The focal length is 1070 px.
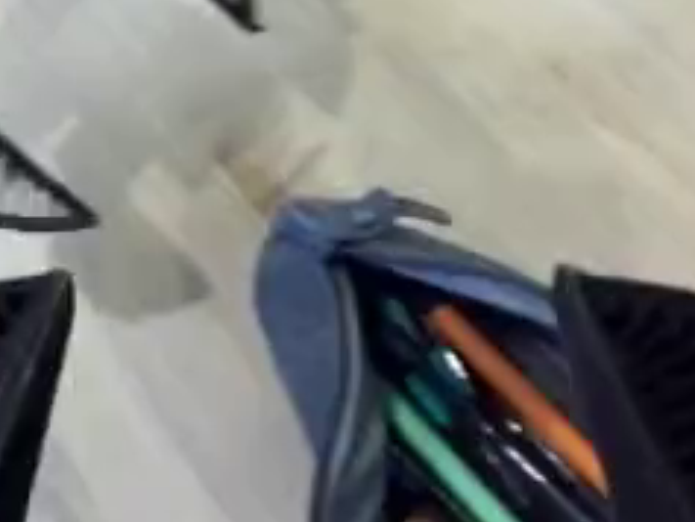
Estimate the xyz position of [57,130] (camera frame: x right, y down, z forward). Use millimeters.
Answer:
(-150, -67, 544)

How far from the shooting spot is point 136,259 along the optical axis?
1.674 feet

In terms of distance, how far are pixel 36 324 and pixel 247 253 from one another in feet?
1.09

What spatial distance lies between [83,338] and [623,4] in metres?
0.29

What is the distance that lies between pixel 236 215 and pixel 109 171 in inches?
2.92

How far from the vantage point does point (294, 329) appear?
430 mm

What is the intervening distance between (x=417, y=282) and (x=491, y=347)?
0.122 feet

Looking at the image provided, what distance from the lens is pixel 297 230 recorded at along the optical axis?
1.377 feet

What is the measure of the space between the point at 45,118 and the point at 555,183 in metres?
0.26

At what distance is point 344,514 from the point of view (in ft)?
1.22

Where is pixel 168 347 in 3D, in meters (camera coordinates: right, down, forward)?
(-0.082, 0.040, 0.492)

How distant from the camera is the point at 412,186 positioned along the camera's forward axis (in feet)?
1.59

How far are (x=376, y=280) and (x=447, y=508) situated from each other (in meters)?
0.09

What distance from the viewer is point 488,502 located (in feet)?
1.31

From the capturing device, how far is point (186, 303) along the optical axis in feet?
1.63

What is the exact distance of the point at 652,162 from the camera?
0.46 meters

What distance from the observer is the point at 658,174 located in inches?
17.98

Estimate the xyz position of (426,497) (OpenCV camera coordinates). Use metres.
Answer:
(0.029, 0.089, 0.413)
